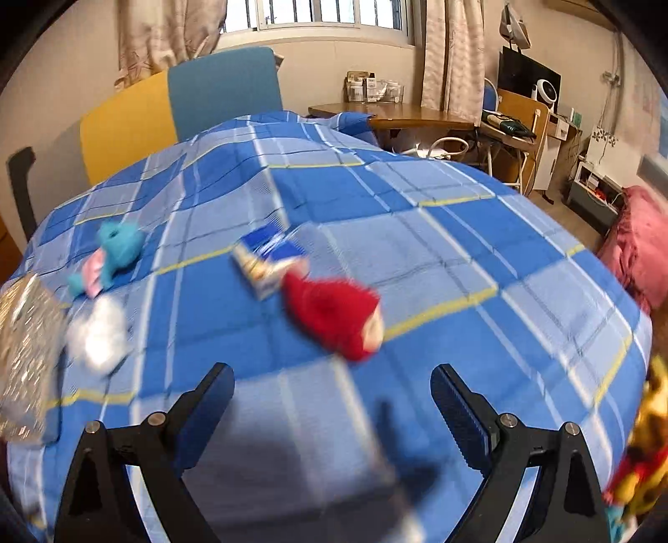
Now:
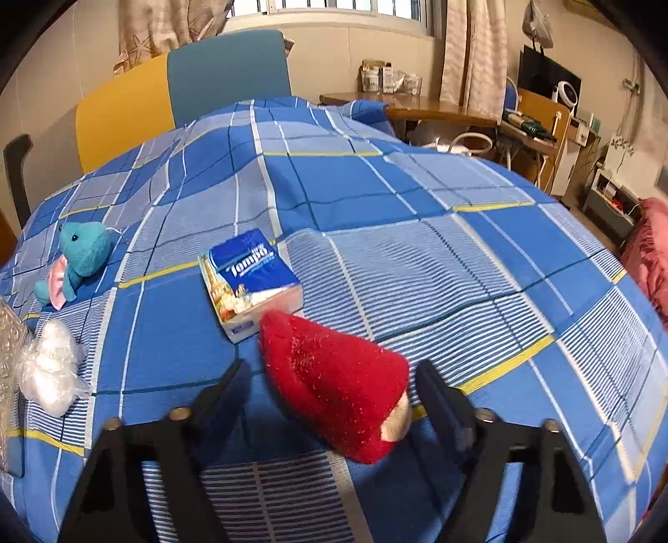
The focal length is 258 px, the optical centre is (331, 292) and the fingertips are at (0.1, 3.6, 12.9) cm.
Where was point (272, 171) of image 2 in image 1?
[276, 180]
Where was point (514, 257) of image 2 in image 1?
[467, 237]
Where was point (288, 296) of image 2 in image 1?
[300, 263]
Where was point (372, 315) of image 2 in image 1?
[356, 274]
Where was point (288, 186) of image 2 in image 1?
[290, 191]
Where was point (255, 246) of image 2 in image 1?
[272, 235]
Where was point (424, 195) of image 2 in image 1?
[396, 195]
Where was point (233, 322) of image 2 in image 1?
[262, 282]
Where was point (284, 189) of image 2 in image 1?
[288, 194]
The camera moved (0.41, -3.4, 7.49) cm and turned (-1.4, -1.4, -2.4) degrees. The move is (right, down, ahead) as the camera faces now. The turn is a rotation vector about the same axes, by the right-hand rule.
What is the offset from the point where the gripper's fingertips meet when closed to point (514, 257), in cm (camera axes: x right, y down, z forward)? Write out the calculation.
Match in image 1: (467, 237)
Lens distortion: too large to triangulate
Estimated depth ≈ 18.9 cm
Right of the camera ≈ 16.7 cm
Down from the camera ≈ -3.1 cm
From the fingertips = (right, down, depth) - fingertips = (16.7, -3.1, 18.9) - (0.1, 3.6, 12.9) = (16.6, -6.7, 6.0) cm
Is that point where the fingertips would close? no
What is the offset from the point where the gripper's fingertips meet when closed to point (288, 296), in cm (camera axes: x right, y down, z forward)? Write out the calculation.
Match in image 1: (300, 263)
Lens distortion: small
Corrected for the turn = (300, 263) rotated by (1.4, 1.4, 2.4) degrees = (308, 256)
Disparity in y = 256 - 296 = -40 px
Pixels from centre = 256 - 292 = -36 px
Depth = (focal length * move down - pixels from centre * move ahead) / disparity = (258 * (-3.4) - (-36) * 7.49) / (-40) = (-877.2 - (-269.64)) / (-40) = -607.56 / (-40) = 15.2 cm
Right of the camera = (x - centre x) * depth / focal length = (288 - 331) * 15.2 / 258 = -2.5 cm
Down from the camera = (y - centre y) * depth / focal length = (296 - 292) * 15.2 / 258 = 0.2 cm
From the fingertips = (right, down, depth) - fingertips = (-2.5, 0.2, 15.2) - (0.1, 3.6, 12.9) = (-2.6, -3.4, 2.3) cm
Is that point where the fingertips would close? no
